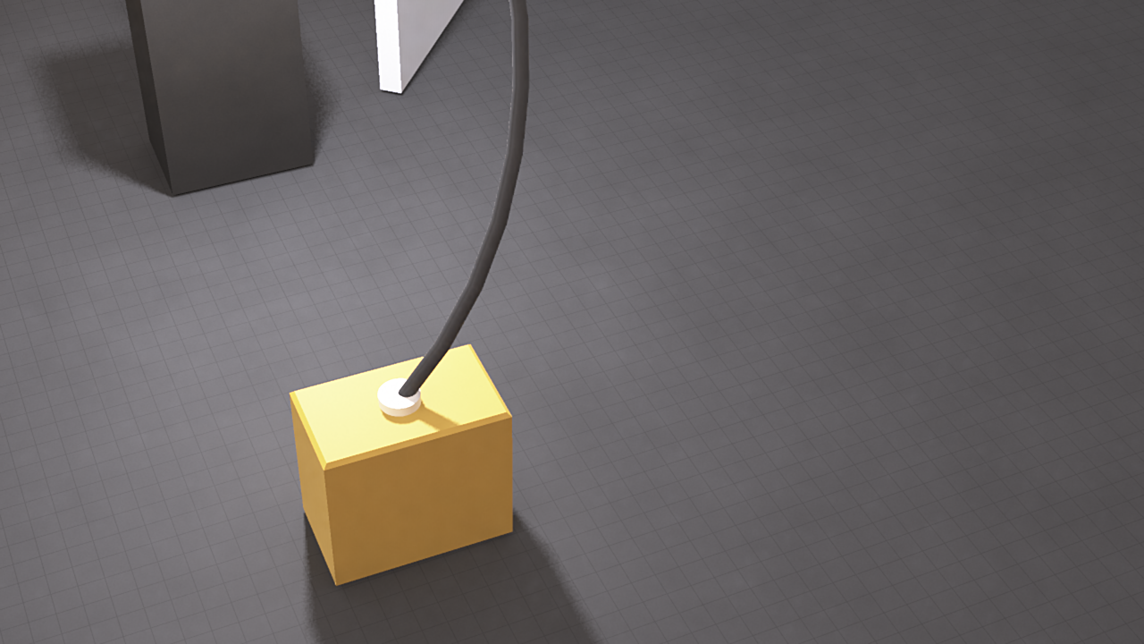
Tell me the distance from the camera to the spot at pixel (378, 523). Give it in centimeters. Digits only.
75.4

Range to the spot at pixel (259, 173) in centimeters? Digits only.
100.1

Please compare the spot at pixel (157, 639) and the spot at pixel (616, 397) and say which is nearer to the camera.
spot at pixel (157, 639)

